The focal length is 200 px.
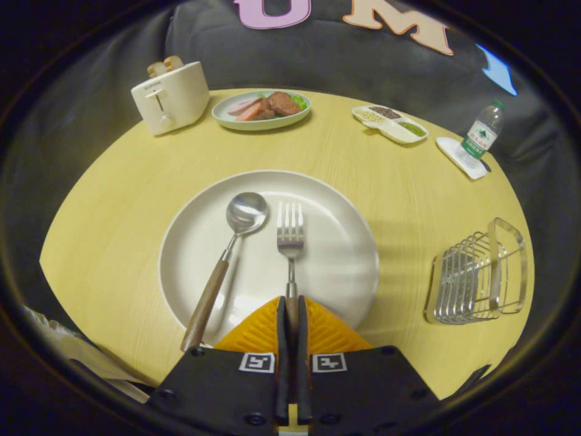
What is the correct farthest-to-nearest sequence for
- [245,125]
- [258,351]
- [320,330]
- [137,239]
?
[245,125]
[137,239]
[320,330]
[258,351]

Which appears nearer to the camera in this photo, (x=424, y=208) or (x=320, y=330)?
(x=320, y=330)

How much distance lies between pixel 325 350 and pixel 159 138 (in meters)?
0.53

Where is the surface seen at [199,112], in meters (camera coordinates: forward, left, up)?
(0.362, 0.211, 0.283)

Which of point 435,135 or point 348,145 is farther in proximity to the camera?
point 435,135

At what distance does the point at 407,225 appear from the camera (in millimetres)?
237

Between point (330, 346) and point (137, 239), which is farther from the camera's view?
point (137, 239)

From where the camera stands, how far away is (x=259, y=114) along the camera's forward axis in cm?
34.2

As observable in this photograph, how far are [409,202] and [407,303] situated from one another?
165 mm

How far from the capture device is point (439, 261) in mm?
184

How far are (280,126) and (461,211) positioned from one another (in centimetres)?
38.5

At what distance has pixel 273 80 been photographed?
52.6 cm

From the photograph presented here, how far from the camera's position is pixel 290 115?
1.057 feet

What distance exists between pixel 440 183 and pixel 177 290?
1.421ft

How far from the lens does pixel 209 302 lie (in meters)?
0.14

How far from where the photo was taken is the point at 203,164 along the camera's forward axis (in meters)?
0.30

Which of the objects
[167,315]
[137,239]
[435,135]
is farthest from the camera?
[435,135]

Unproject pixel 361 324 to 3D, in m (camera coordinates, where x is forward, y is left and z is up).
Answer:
(0.172, -0.075, -0.128)

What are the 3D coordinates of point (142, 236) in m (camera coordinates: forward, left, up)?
(0.226, 0.212, -0.027)

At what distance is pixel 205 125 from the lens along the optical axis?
0.37 m

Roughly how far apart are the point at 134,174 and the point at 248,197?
0.937 feet

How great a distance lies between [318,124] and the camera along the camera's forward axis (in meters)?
0.36

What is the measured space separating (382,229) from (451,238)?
123mm
